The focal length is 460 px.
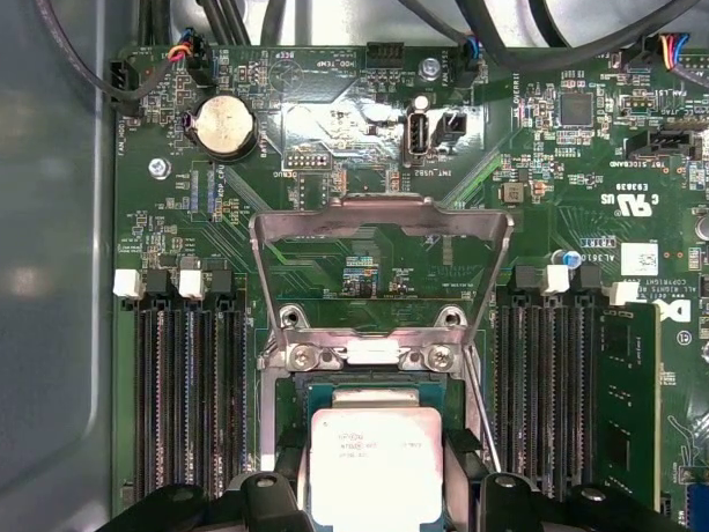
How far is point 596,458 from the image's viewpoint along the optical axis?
0.156 metres

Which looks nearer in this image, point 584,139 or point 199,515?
point 199,515

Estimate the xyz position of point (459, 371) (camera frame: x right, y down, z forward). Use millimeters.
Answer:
(37, 37, 160)

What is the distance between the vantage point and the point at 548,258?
0.535 ft

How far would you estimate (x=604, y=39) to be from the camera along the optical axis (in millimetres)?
156

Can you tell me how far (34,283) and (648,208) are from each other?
7.87 inches

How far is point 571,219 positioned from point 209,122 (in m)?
0.132

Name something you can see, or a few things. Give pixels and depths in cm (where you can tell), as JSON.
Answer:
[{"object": "motherboard", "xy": [329, 116], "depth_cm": 16.3}, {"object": "load plate", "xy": [379, 211]}]

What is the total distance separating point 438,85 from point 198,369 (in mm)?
132

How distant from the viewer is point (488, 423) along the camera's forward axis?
0.525 ft

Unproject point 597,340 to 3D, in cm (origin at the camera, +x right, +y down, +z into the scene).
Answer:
(8.3, 2.5, 15.6)

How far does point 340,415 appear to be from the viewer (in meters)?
0.147

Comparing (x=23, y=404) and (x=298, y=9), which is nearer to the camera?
(x=23, y=404)

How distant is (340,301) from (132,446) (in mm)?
90

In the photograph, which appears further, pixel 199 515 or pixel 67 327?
pixel 67 327

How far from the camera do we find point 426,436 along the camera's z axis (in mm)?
147

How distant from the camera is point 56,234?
0.135 meters

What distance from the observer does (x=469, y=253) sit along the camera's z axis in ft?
0.534
